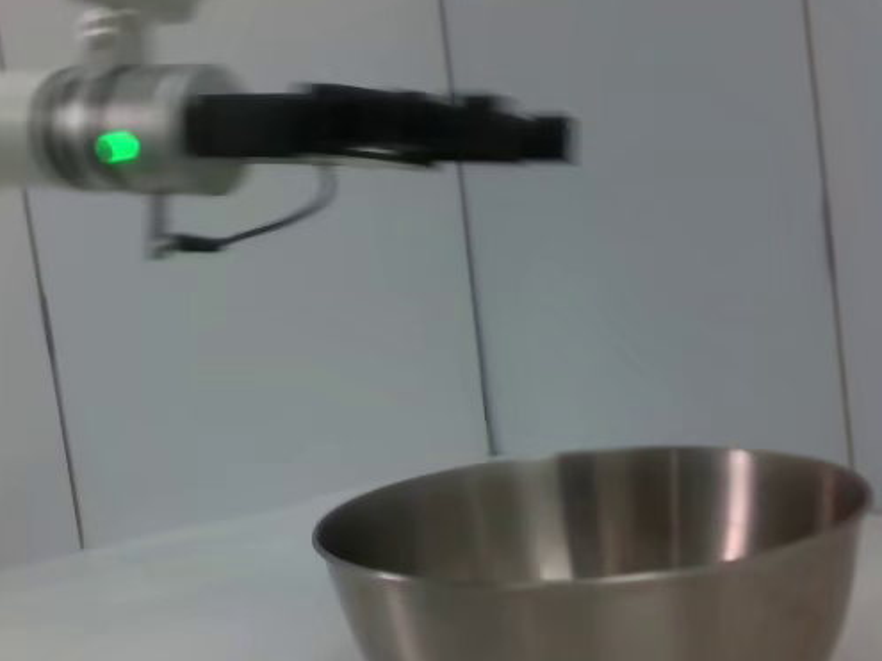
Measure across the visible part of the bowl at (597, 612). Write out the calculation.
True size ≈ 17.7 cm
Edges: (354, 632), (848, 600)
Apparent size = √((848 - 354)² + (632 - 600)²) = 495 px
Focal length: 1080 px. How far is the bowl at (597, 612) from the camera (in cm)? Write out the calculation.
Distance from the camera = focal length · true size / apparent size = 1080 · 17.7 / 495 = 38.6 cm
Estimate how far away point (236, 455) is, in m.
0.908
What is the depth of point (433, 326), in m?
0.979
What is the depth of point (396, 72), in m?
0.948
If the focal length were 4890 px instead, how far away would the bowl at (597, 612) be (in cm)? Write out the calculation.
Distance from the camera = focal length · true size / apparent size = 4890 · 17.7 / 495 = 174.9 cm
